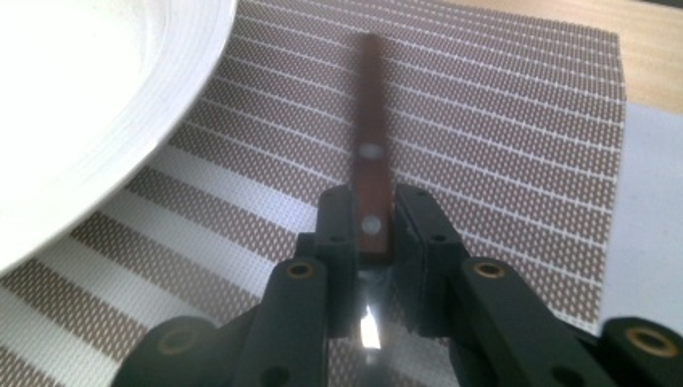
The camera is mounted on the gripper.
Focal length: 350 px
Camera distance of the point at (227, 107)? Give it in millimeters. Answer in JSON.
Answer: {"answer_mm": 144}
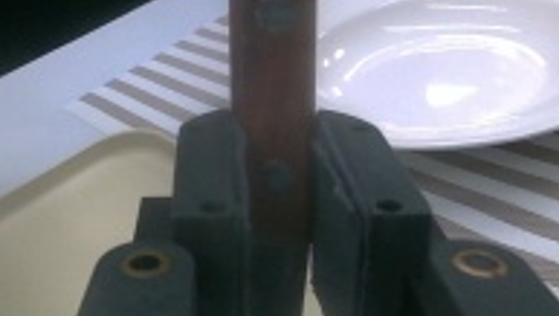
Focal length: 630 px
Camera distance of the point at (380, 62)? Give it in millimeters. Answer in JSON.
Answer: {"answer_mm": 398}
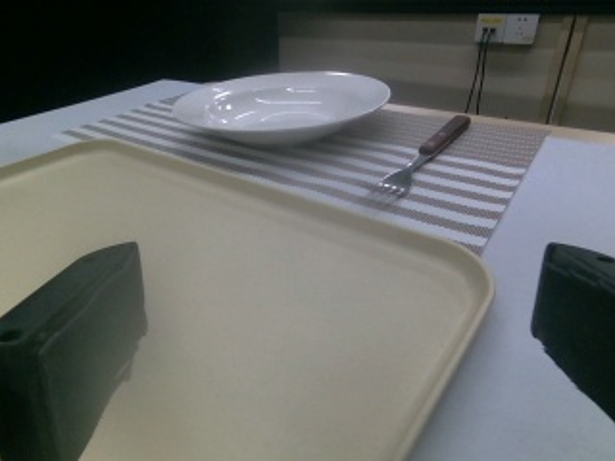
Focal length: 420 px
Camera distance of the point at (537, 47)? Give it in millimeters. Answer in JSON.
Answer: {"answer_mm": 1299}
